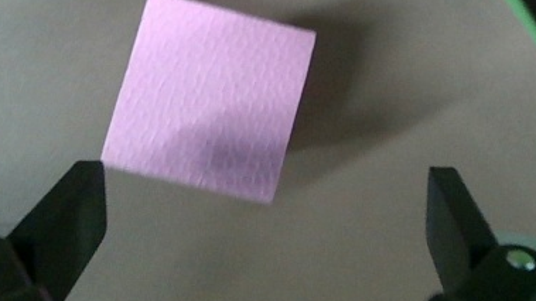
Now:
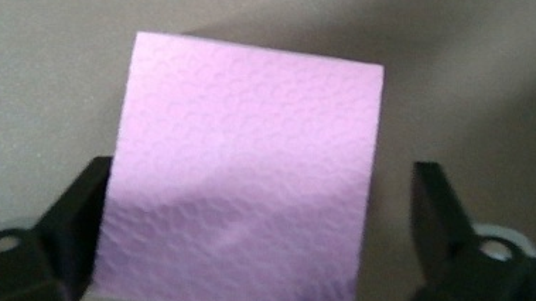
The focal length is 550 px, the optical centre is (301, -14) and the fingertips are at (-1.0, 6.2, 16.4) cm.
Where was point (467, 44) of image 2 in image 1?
[394, 30]
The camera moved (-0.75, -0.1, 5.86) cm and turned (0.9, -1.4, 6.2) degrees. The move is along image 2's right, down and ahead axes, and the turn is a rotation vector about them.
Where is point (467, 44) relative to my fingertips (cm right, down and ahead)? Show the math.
In image 1: (394, 30)
Lens distortion: small
Without the rotation = (394, 30) rotated by (-0.9, 1.4, -6.2) degrees = (413, 28)
Parallax in x = 413 − 467 = -54 px
Pixels from centre = 413 − 301 = 112 px
Depth = (focal length × move right − pixels from centre × move ahead) / parallax = (550 × (-0.75) − 112 × 5.86) / (-54) = (-412.5 − 656.32) / (-54) = -1068.82 / (-54) = 19.8 cm
Right of the camera = (x − centre x) × depth / focal length = (467 − 301) × 19.8 / 550 = 6.0 cm
Down from the camera = (y − centre y) × depth / focal length = (44 − (-14)) × 19.8 / 550 = 2.1 cm
Offset = (right, down, depth) − fingertips = (6.0, 2.1, 19.8) − (-1.0, 6.2, 16.4) = (7.0, -4.1, 3.4) cm
Between the fingers? no
